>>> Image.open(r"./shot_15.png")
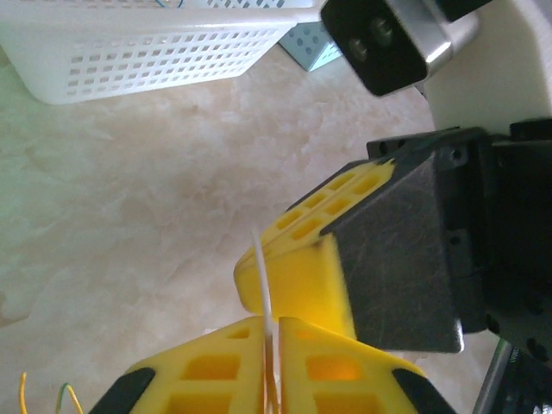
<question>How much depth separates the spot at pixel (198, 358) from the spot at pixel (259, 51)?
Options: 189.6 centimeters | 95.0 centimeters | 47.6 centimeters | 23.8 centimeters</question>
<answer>23.8 centimeters</answer>
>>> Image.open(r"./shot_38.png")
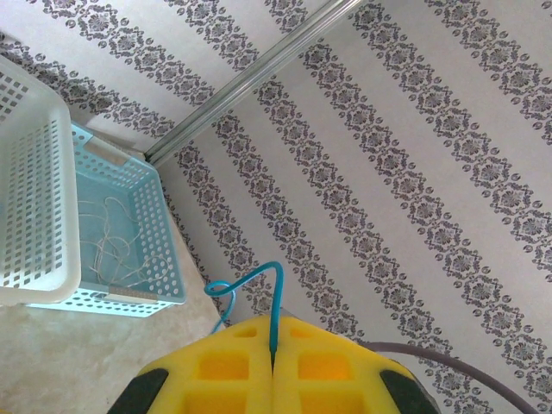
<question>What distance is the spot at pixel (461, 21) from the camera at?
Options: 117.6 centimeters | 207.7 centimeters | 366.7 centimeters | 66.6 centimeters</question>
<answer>66.6 centimeters</answer>
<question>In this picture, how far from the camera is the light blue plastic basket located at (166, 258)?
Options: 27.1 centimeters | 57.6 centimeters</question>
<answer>57.6 centimeters</answer>
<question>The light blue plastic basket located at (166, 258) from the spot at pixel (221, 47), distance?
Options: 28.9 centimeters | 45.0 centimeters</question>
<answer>45.0 centimeters</answer>
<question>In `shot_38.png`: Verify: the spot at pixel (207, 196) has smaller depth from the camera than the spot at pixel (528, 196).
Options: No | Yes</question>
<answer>No</answer>
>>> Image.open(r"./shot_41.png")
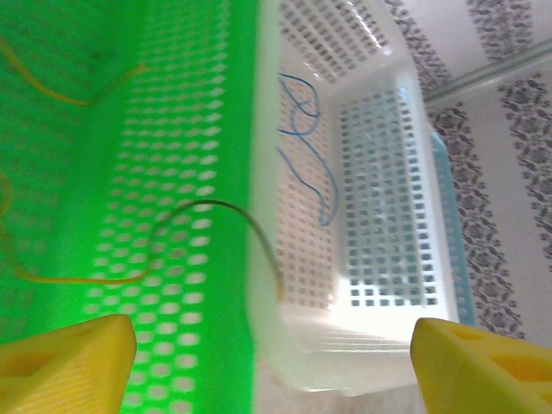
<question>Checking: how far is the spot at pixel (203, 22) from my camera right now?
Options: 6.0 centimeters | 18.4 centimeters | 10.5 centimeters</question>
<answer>18.4 centimeters</answer>
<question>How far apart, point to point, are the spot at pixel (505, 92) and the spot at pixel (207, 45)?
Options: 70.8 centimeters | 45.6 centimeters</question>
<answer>70.8 centimeters</answer>
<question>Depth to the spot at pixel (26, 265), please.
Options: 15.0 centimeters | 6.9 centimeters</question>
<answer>15.0 centimeters</answer>
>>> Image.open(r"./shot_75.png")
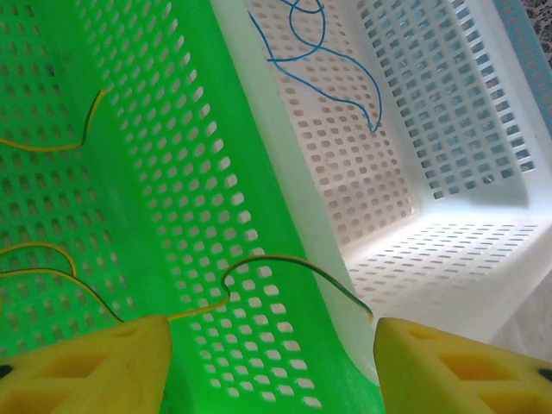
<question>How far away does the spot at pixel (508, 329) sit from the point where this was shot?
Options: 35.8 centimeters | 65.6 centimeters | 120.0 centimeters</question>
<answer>35.8 centimeters</answer>
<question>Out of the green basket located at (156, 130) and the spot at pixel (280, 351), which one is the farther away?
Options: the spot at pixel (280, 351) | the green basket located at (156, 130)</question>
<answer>the green basket located at (156, 130)</answer>
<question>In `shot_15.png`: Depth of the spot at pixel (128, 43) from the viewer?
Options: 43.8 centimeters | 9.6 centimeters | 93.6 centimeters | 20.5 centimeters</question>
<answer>20.5 centimeters</answer>
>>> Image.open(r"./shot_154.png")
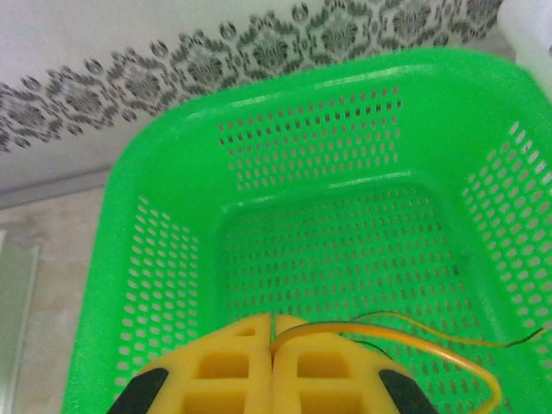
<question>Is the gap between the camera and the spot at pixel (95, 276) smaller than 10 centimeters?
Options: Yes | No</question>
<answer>No</answer>
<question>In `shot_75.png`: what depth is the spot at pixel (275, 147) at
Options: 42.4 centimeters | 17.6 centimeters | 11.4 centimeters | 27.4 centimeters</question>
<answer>11.4 centimeters</answer>
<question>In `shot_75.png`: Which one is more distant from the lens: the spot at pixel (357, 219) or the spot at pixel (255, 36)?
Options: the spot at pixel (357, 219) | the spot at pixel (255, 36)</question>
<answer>the spot at pixel (357, 219)</answer>
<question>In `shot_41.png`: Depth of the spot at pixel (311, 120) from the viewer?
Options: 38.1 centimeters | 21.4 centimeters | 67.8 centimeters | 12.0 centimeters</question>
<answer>38.1 centimeters</answer>
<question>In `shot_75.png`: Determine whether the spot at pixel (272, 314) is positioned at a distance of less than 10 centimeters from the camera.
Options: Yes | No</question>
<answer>No</answer>
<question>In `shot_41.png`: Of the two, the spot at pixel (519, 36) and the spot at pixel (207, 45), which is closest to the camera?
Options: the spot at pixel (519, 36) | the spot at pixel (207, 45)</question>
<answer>the spot at pixel (207, 45)</answer>
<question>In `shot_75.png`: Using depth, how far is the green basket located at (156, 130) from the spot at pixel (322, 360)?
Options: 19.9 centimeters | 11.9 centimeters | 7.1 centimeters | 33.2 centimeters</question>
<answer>11.9 centimeters</answer>
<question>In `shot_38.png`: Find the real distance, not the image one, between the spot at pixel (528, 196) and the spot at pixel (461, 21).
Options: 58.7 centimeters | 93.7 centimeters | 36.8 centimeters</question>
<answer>36.8 centimeters</answer>
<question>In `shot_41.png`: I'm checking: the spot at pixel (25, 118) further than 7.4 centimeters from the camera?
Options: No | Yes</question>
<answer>Yes</answer>
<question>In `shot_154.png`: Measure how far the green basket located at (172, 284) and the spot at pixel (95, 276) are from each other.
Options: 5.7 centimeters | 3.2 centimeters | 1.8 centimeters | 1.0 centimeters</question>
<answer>5.7 centimeters</answer>
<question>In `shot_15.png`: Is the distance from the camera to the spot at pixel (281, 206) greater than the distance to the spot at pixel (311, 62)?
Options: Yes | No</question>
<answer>No</answer>
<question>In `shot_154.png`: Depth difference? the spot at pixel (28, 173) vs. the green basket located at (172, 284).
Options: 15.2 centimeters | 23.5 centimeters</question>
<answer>15.2 centimeters</answer>
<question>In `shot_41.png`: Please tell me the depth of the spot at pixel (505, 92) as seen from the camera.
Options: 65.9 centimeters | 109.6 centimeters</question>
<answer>65.9 centimeters</answer>
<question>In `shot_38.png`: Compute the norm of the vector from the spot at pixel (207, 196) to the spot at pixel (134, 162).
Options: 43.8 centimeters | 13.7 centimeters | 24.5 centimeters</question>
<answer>24.5 centimeters</answer>
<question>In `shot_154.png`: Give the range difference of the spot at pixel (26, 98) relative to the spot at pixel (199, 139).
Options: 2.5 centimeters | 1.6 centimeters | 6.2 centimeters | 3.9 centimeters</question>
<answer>6.2 centimeters</answer>
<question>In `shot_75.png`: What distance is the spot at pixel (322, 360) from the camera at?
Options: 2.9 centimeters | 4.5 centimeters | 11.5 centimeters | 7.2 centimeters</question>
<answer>11.5 centimeters</answer>
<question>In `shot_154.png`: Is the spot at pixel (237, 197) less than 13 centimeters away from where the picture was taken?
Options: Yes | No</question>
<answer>No</answer>
